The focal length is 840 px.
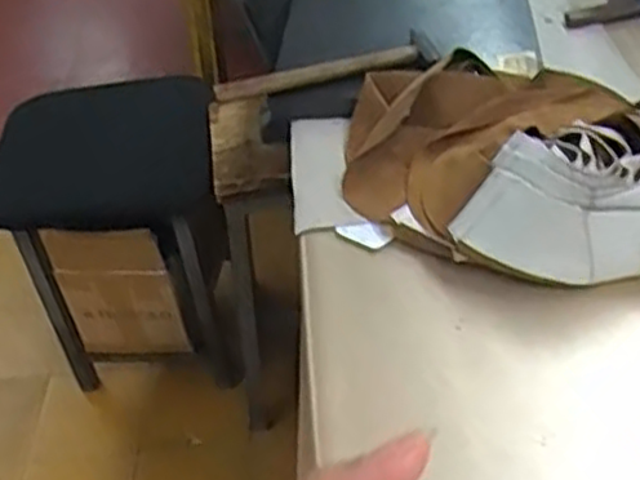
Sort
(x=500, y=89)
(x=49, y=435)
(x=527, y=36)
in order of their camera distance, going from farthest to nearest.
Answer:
(x=49, y=435) → (x=527, y=36) → (x=500, y=89)

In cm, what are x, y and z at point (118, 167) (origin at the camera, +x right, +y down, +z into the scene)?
(-40.2, -14.5, 169.1)

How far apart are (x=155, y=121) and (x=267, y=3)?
1.778ft

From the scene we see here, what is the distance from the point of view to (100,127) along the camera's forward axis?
157.8cm

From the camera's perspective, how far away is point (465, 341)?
65.4cm

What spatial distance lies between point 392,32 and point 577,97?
28.0cm

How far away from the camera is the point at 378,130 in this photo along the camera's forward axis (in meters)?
0.831

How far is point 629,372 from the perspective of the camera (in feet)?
2.003

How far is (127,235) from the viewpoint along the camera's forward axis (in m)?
1.329

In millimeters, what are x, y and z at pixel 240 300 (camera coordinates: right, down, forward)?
(-135, 102, 1439)

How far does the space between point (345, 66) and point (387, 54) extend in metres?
0.050

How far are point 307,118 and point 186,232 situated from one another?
0.506m

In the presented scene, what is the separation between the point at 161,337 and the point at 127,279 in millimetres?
144

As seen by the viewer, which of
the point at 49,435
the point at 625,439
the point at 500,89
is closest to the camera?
the point at 625,439

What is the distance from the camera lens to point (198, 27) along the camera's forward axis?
190.4 cm

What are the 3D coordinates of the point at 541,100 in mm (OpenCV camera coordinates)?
(218, -138, 823)

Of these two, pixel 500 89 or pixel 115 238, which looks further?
pixel 115 238

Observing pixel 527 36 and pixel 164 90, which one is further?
pixel 164 90

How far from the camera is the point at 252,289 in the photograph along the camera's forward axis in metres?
1.425

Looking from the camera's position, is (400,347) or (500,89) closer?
(400,347)

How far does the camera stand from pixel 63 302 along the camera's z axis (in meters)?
1.413

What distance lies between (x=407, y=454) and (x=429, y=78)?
26.96 inches

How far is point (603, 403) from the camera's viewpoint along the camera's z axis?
0.592 meters
